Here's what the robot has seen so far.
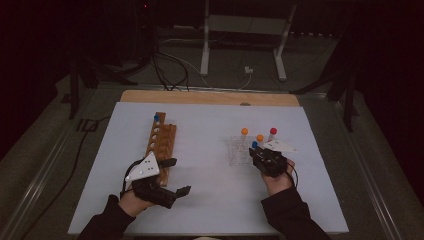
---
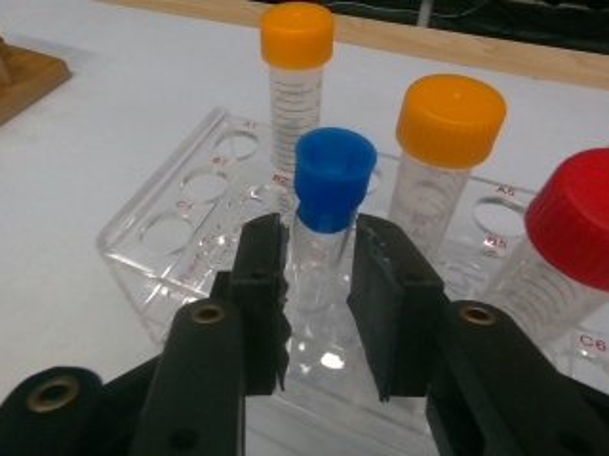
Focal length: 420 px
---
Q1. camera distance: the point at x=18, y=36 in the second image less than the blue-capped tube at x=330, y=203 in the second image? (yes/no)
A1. no

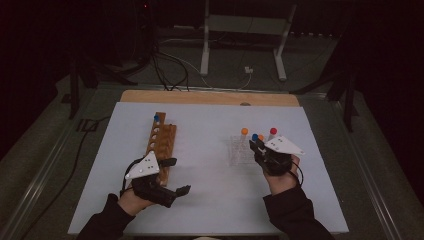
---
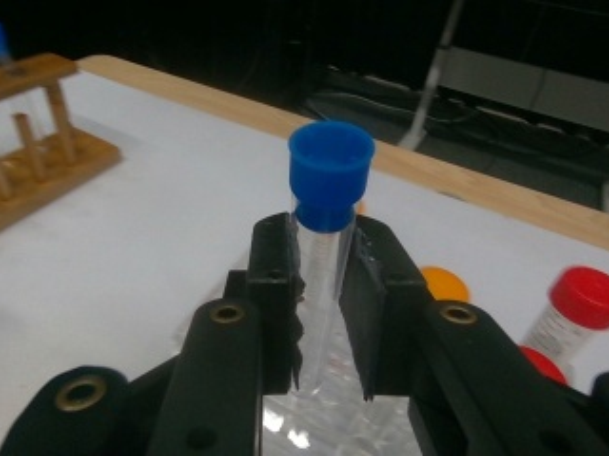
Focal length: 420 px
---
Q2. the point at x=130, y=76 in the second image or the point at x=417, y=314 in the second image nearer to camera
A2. Should be the point at x=417, y=314 in the second image.

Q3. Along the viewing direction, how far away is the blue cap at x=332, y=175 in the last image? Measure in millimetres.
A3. I'd say 64 mm.

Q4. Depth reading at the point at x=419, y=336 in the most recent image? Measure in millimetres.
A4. The camera is 72 mm from the point at x=419, y=336 in the most recent image.

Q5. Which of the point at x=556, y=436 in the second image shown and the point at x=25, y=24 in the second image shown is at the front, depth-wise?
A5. The point at x=556, y=436 in the second image shown is the nearer one.

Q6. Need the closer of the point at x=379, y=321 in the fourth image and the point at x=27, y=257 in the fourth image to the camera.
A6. Looks like the point at x=379, y=321 in the fourth image.

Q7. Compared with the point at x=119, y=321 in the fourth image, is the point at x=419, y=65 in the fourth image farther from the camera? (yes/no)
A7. yes

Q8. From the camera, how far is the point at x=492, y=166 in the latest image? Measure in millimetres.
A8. Roughly 1702 mm from the viewpoint.

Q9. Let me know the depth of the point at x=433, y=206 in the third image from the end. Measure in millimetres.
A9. 99 mm.

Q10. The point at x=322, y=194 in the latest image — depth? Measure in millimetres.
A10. It's roughly 66 mm from the lens.

